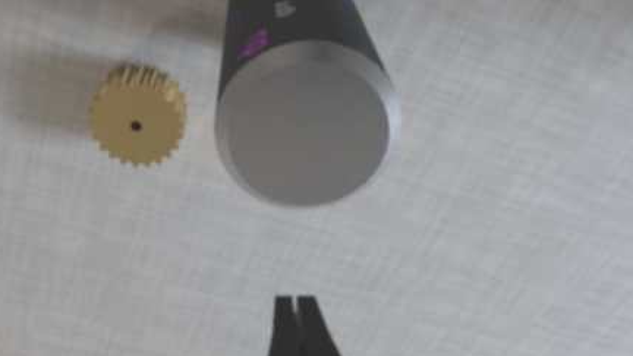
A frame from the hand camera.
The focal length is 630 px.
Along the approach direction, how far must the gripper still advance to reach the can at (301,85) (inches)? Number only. 2.6
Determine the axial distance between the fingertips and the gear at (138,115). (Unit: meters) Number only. 0.179
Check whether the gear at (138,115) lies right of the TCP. No
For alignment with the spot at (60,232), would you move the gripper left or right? left
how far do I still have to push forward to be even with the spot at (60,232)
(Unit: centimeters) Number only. 20.4
